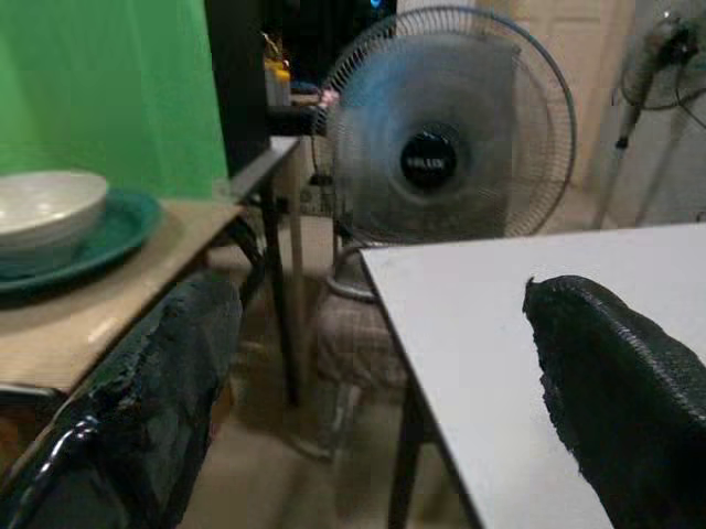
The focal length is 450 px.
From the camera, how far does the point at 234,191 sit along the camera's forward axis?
572 millimetres

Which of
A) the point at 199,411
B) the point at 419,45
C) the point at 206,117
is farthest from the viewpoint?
the point at 419,45

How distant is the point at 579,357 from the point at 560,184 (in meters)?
0.719

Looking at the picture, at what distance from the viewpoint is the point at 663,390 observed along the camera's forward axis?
0.063 m

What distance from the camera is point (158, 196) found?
1.894ft

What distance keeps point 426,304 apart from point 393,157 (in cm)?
43.6

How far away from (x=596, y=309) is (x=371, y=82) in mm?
722

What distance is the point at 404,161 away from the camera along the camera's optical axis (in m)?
0.751

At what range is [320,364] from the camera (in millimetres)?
837

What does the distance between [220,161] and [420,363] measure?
1.189ft

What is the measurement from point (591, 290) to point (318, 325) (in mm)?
752

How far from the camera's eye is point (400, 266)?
0.431 m

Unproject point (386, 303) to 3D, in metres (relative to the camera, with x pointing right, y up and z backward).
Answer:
(0.029, -0.038, -0.380)

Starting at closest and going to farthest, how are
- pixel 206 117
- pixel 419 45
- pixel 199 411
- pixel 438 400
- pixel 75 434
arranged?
pixel 75 434 → pixel 199 411 → pixel 438 400 → pixel 206 117 → pixel 419 45

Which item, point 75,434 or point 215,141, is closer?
point 75,434

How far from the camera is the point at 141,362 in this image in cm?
6.5

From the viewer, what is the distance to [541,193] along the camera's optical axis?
73.3 cm

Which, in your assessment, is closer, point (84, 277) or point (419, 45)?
point (84, 277)

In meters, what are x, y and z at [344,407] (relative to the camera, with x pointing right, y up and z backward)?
(-0.019, -0.339, -1.020)

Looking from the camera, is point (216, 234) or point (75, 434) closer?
point (75, 434)

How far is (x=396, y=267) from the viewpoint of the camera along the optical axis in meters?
0.429

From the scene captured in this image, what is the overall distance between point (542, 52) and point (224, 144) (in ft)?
1.605

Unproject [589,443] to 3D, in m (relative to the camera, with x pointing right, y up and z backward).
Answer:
(0.043, -0.033, -0.081)
